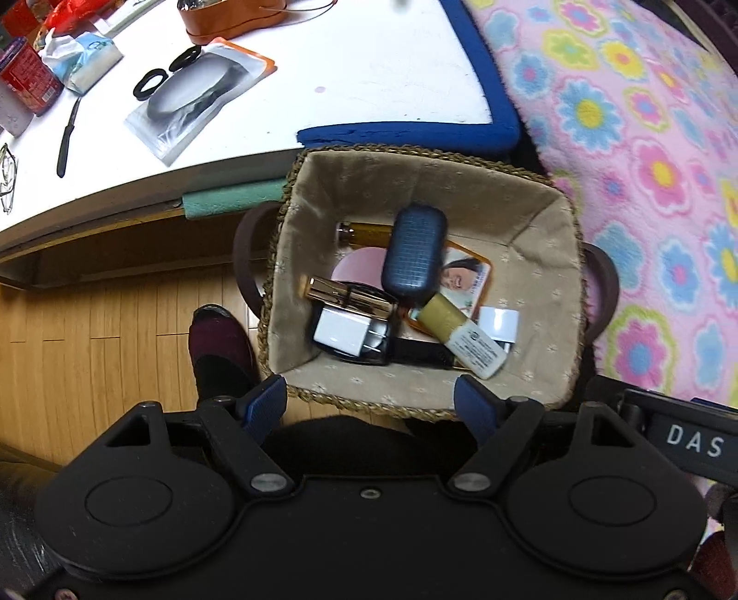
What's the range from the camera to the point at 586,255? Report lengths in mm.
About 238 millimeters from the camera.

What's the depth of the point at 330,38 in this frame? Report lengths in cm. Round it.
Roughly 31 centimeters from the viewpoint.

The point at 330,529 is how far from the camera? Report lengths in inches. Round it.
Estimated at 2 inches.

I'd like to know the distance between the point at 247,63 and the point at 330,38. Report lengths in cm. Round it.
Roughly 10 centimeters.

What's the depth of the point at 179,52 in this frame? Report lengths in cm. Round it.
The point at 179,52 sits about 31 centimeters away.

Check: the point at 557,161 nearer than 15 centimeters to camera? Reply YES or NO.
NO.

